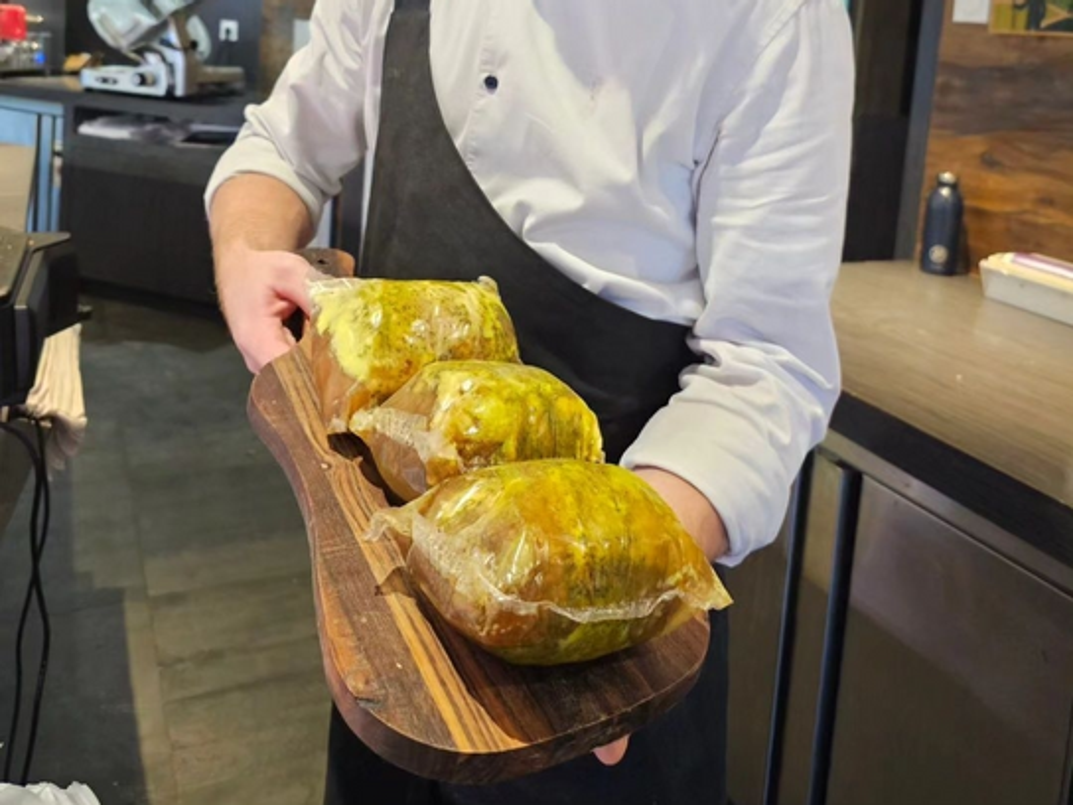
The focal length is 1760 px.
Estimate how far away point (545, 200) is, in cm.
202.4
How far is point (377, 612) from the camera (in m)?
1.472
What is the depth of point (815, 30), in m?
1.890
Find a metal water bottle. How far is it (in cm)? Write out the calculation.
Location: (943, 227)
Edges: (937, 273), (947, 172)
Size in the image = sqrt((947 - 937)^2 + (273 - 172)^2) = 101 px
Real size ≈ 22.7 cm
Distance = focal length * real size / size in the image = 1760 * 22.7 / 101 = 395.6 cm
